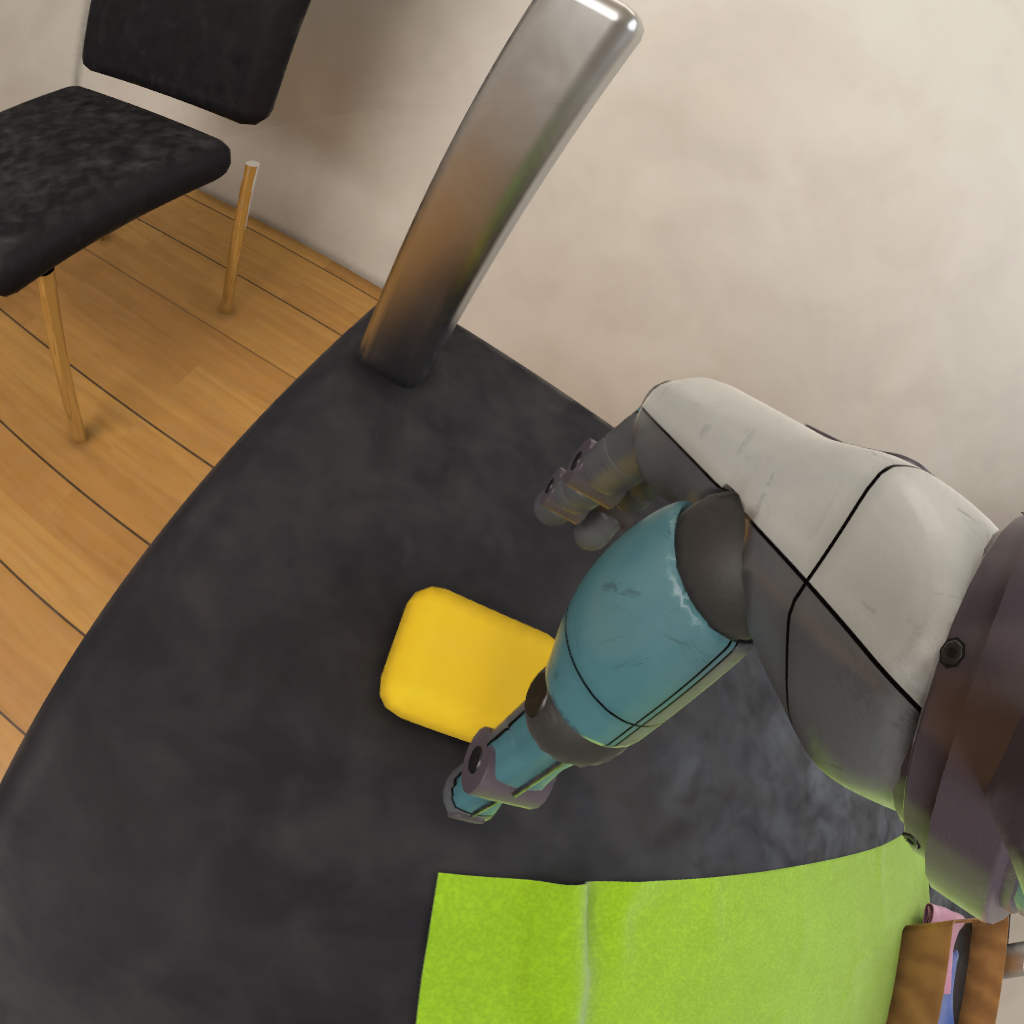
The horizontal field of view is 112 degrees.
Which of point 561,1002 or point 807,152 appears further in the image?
point 807,152

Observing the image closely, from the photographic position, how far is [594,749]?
116 mm

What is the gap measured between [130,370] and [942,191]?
2.15m

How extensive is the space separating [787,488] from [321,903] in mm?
237

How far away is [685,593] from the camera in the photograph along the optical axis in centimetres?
9.2

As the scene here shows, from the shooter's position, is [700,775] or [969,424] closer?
[700,775]

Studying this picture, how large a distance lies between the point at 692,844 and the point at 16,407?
1.50 m

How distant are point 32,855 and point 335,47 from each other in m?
1.77

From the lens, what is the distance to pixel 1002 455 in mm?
1266

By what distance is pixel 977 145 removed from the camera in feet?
2.32

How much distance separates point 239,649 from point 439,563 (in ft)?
0.39

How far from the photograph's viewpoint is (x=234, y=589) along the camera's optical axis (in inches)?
8.94

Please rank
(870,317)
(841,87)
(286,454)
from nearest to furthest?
(286,454), (841,87), (870,317)

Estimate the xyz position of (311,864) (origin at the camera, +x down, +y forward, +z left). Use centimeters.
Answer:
(15.4, 18.1, 8.8)

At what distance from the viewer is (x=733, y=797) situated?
30.4 centimetres

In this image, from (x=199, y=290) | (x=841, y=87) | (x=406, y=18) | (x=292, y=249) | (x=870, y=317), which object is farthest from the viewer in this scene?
(x=292, y=249)

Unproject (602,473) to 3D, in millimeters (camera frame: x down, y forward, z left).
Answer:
(-14, 188, -33)

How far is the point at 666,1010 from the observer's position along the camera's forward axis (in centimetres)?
20.0

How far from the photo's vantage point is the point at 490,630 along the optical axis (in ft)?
0.82

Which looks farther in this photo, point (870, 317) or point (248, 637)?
point (870, 317)

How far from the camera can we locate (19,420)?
2.736 ft

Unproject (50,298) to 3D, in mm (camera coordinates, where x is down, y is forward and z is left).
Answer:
(-363, 590, 785)

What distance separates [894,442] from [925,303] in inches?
20.24
